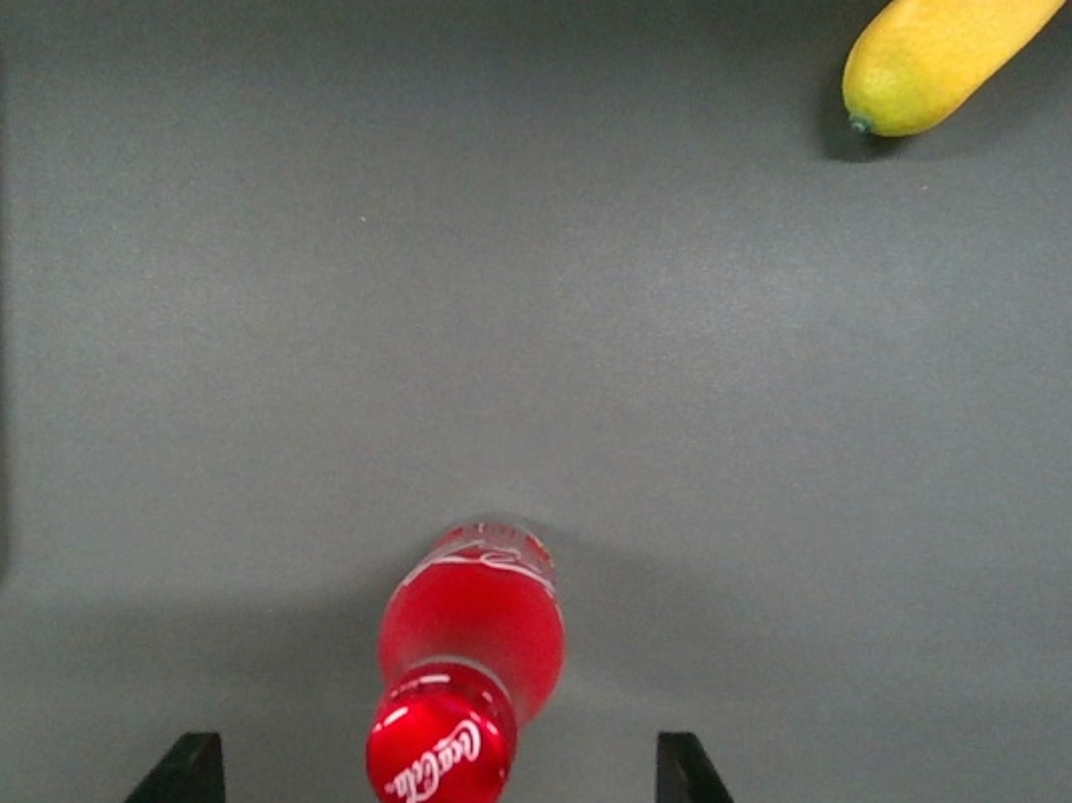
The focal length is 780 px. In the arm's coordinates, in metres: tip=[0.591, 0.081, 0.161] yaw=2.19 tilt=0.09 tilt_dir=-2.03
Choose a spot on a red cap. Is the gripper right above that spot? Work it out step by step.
Red cap: at (441, 739)
Going straight down, the gripper lands at: (431, 750)
Gap right in the picture ≈ 0.004 m
Gap up in the picture ≈ 0.008 m
Picture right, in the arm's axes = (cos(yaw), sin(yaw)) = (cos(2.19), sin(2.19)) = (-0.580, 0.814)
Picture up, in the arm's axes = (-sin(yaw), cos(yaw)) = (-0.814, -0.580)
Move = gap right × picture right + gap up × picture up = 0.004 × (-0.580, 0.814) + 0.008 × (-0.814, -0.580) = (-0.009, -0.001) m
New position = tip + move = (0.591, 0.081) + (-0.009, -0.001) = (0.582, 0.080) m
Length of the move = √((-0.009)² + (-0.001)²) = 0.009 m
Lined up (within 0.02 m)? 0.009 < 0.02, so yes
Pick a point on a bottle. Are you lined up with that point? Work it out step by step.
Bottle: at (473, 628)
Going straight down, the gripper lands at: (431, 750)
Gap right in the picture ≈ 0.007 m
Gap up in the picture ≈ 0.018 m
Picture right, in the arm's axes = (cos(yaw), sin(yaw)) = (cos(2.19), sin(2.19)) = (-0.580, 0.814)
Picture up, in the arm's axes = (-sin(yaw), cos(yaw)) = (-0.814, -0.580)
Move = gap right × picture right + gap up × picture up = 0.007 × (-0.580, 0.814) + 0.018 × (-0.814, -0.580) = (-0.019, -0.005) m
New position = tip + move = (0.591, 0.081) + (-0.019, -0.005) = (0.572, 0.076) m
Length of the move = √((-0.019)² + (-0.005)²) = 0.01965 m
Lined up (within 0.02 m)? 0.01965 < 0.02, so yes
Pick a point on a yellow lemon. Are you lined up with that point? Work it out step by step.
Yellow lemon: at (928, 51)
Going straight down, the gripper lands at: (431, 750)
Gap right in the picture ≈ 0.161 m
Gap up in the picture ≈ 0.193 m
Picture right, in the arm's axes = (cos(yaw), sin(yaw)) = (cos(2.19), sin(2.19)) = (-0.580, 0.814)
Picture up, in the arm's axes = (-sin(yaw), cos(yaw)) = (-0.814, -0.580)
Move = gap right × picture right + gap up × picture up = 0.161 × (-0.580, 0.814) + 0.193 × (-0.814, -0.580) = (-0.250, 0.019) m
New position = tip + move = (0.591, 0.081) + (-0.250, 0.019) = (0.341, 0.100) m
Length of the move = √((-0.250)² + 0.019²) = 0.251 m
Lined up (within 0.02 m)? 0.251 ≥ 0.02, so no
